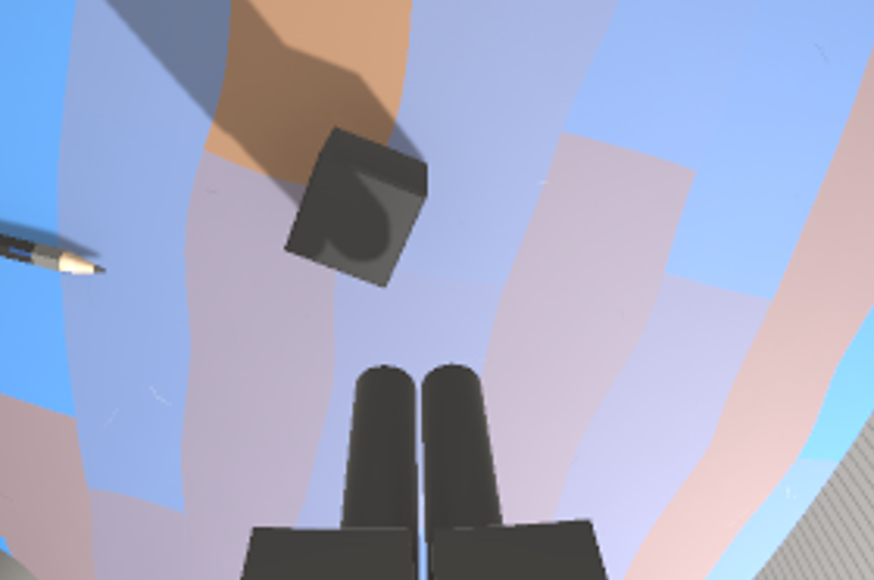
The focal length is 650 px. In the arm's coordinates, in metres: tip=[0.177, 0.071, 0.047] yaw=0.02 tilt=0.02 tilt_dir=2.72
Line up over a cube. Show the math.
Cube: at (360, 207)
Spot straight below the gripper: (420, 277)
Gap right in the picture ≈ -0.013 m
Gap up in the picture ≈ 0.033 m
Picture right, in the arm's axes = (cos(yaw), sin(yaw)) = (cos(0.02), sin(0.02)) = (1.000, 0.020)
Picture up, in the arm's axes = (-sin(yaw), cos(yaw)) = (-0.020, 1.000)
Move = gap right × picture right + gap up × picture up = -0.013 × (1.000, 0.020) + 0.033 × (-0.020, 1.000) = (-0.014, 0.033) m
New position = tip + move = (0.177, 0.071) + (-0.014, 0.033) = (0.163, 0.104) m
Distance to move = √((-0.014)² + 0.033²) = 0.036 m
Lined up already (within 0.02 m)? 0.036 ≥ 0.02, so no
